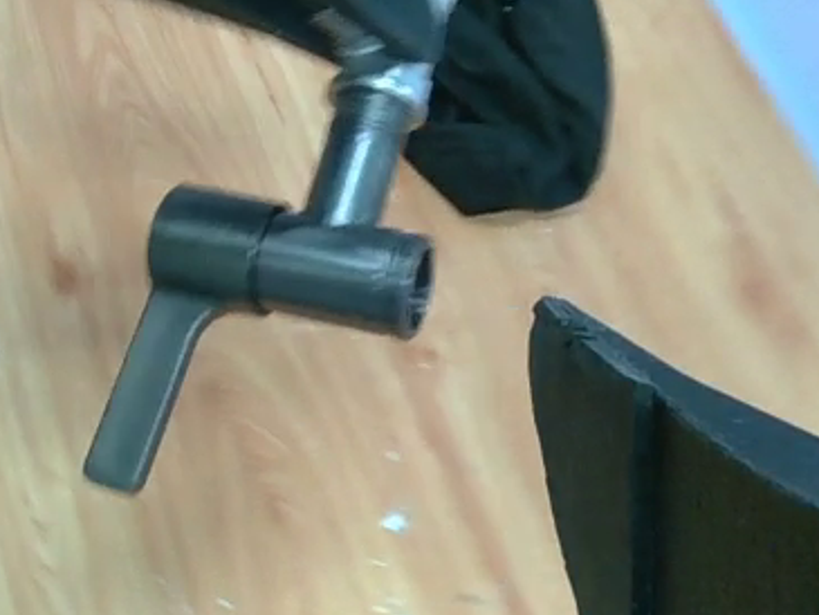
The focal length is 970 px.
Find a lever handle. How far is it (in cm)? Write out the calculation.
Location: (173, 319)
Endpoints: (104, 485), (190, 295)
Size in the image = √((190 - 104)² + (485 - 295)²) = 209 px
Actual size ≈ 4.9 cm
Distance = focal length · actual size / size in the image = 970 · 4.9 / 209 = 22.7 cm
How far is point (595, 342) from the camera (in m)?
0.12
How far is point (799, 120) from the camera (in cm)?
74.0
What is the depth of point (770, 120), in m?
0.72
